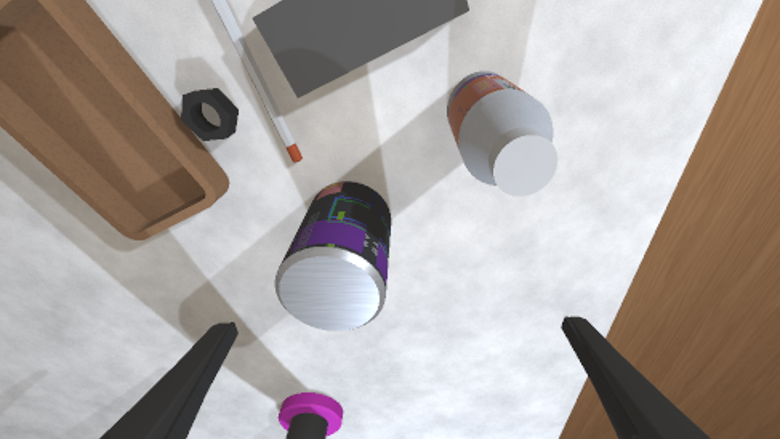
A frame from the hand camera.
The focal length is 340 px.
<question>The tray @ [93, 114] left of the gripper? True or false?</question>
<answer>true</answer>
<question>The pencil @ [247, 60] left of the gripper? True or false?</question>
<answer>true</answer>
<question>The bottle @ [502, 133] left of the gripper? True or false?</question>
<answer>false</answer>
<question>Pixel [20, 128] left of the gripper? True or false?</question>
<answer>true</answer>
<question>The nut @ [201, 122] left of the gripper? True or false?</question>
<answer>true</answer>
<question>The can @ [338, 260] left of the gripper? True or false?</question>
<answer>true</answer>
